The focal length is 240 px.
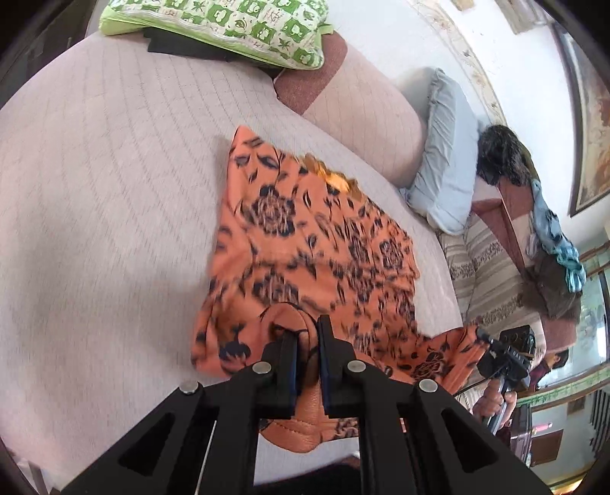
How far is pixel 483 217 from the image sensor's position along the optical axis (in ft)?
2.785

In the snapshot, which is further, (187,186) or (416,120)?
(416,120)

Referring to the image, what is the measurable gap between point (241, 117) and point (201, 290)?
32.6cm

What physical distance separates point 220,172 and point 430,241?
76.4cm

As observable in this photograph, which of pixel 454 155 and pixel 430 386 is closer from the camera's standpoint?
pixel 430 386

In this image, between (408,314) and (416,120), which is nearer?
(408,314)

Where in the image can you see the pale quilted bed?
(95,190)

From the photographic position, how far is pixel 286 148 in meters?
0.418

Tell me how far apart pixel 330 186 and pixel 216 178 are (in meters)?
0.202

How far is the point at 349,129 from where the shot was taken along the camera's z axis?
579 millimetres

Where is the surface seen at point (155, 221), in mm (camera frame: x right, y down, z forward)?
(-167, -45, 224)

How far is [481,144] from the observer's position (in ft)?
2.390

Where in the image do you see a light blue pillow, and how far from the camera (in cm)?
(446, 160), 59.3 cm

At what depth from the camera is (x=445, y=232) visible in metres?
0.783

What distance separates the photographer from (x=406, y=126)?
23.56 inches

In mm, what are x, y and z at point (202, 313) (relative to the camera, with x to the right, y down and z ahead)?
(-99, 51, 209)

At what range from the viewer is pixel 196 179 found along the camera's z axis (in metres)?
0.273

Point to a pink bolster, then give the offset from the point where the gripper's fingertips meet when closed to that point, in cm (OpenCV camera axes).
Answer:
(365, 114), offset (17.4, -44.8, 41.3)

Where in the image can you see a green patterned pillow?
[228, 27]

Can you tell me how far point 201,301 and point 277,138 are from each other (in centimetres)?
34.2

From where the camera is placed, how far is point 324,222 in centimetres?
36.9

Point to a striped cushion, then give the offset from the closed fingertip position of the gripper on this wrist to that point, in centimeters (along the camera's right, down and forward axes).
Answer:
(492, 281), offset (77.7, 5.0, 60.1)
